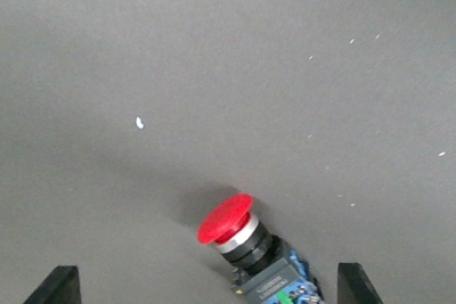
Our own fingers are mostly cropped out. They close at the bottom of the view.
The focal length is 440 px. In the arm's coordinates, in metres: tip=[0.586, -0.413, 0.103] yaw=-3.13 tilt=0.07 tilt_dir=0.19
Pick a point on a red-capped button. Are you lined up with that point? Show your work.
Red-capped button: pixel (228, 219)
Where the gripper would land: (229, 228)
Error right in the image ≈ -0.001 m
Error up in the image ≈ 0.005 m
Image right, in the arm's axes = (cos(yaw), sin(yaw)) = (cos(-3.13), sin(-3.13)) = (-1.000, -0.012)
Image up, in the arm's axes = (-sin(yaw), cos(yaw)) = (0.012, -1.000)
Move = error right · image right + error up · image up = -0.001 · (-1.000, -0.012) + 0.005 · (0.012, -1.000) = (0.001, -0.005) m
Target = tip + move = (0.586, -0.413) + (0.001, -0.005) = (0.587, -0.418) m
Length of the move = √(0.001² + (-0.005)²) = 0.005 m
Lined up (within 0.02 m)? 0.005 < 0.02, so yes
